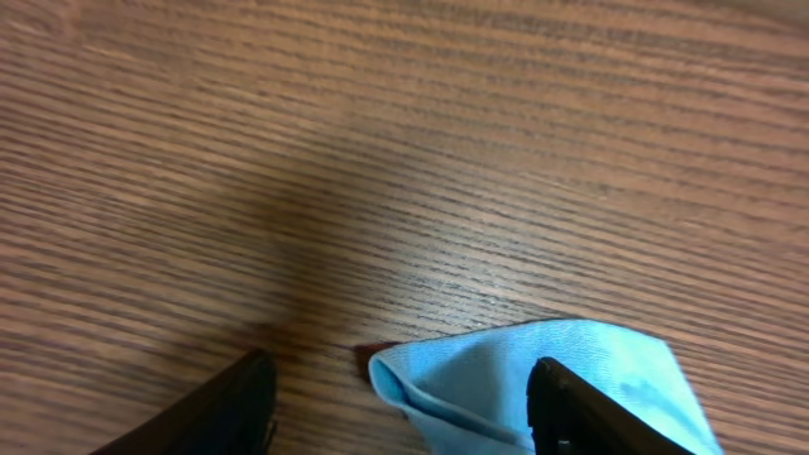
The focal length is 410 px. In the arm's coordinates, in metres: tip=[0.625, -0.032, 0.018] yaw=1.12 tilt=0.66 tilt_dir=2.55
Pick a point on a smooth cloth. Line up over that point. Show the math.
Smooth cloth: pixel (453, 379)
Going straight down, the gripper lands at: (395, 365)
Gap right in the picture ≈ 0.015 m
Gap up in the picture ≈ -0.004 m
Picture right, in the arm's axes = (cos(yaw), sin(yaw)) = (cos(1.12), sin(1.12)) = (0.436, 0.900)
Picture up, in the arm's axes = (-sin(yaw), cos(yaw)) = (-0.900, 0.436)
Move = gap right × picture right + gap up × picture up = 0.015 × (0.436, 0.900) + (-0.004) × (-0.900, 0.436) = (0.010, 0.012) m
Goal = tip + move = (0.625, -0.032) + (0.010, 0.012) = (0.635, -0.020) m
Distance to move = √(0.010² + 0.012²) = 0.016 m
Lined up already (within 0.02 m)? 0.016 < 0.02, so yes
